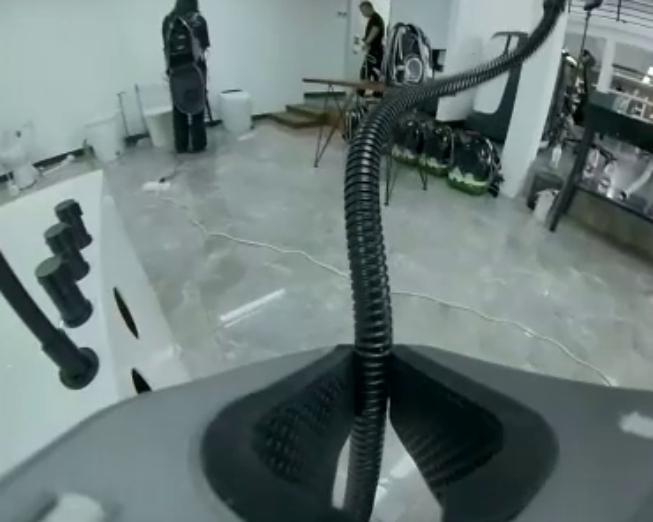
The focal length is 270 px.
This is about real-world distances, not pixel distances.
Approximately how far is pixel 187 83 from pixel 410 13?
266.6 cm

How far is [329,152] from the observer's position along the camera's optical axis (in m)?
2.534

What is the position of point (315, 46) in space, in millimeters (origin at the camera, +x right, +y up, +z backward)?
(-291, 3454, -3497)

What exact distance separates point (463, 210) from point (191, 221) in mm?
1760

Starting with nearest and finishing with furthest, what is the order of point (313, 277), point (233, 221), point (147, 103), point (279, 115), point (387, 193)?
point (313, 277)
point (233, 221)
point (387, 193)
point (147, 103)
point (279, 115)

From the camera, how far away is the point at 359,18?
11.377 ft

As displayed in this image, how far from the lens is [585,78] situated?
1.566 metres

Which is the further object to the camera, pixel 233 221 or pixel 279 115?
pixel 279 115

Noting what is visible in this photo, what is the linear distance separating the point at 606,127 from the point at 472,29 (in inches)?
67.78

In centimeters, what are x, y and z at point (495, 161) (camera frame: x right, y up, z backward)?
(128.9, 74.1, -168.8)

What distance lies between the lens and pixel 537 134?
58.34 inches

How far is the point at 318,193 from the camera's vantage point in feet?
5.988

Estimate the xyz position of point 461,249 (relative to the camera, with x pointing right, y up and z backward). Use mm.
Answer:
(723, 47, -1318)

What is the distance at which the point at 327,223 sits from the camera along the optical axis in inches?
60.57

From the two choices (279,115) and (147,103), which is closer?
(147,103)

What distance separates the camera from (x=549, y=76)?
3.899 feet

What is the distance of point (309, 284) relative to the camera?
1.161 metres

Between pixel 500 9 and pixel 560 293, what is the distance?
2.694 metres

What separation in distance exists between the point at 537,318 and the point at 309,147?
2.548 metres

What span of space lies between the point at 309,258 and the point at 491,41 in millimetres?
2590

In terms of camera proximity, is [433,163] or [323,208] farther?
[433,163]

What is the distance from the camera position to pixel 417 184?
1.951 meters

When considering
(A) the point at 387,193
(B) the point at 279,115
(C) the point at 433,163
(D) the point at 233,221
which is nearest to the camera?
(D) the point at 233,221
